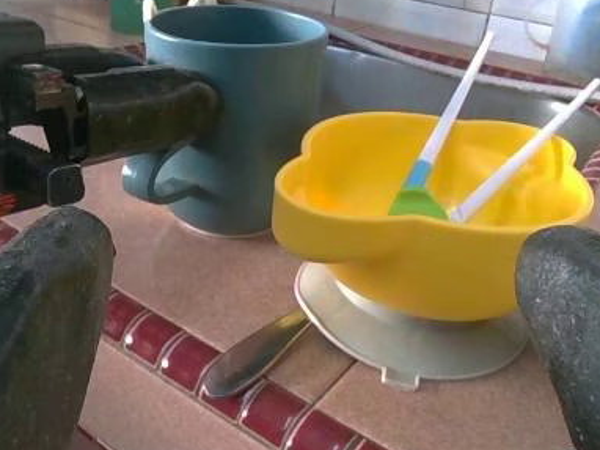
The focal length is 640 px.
Prompt: What distance is there between the surface at (x=113, y=372) and the surface at (x=162, y=340)? (Unit: millimeters)
Response: 26

Prompt: Give an estimate of the distance between the surface at (x=99, y=151) and the surface at (x=113, y=346). (Unit: millimeters)
Response: 80

Prompt: How much distance separates the camera from the surface at (x=99, y=151)? (Unit: millimeters)
Response: 198

Prompt: Tell me the distance from the camera to the surface at (x=113, y=372). (Unit: millimeters)
Response: 243

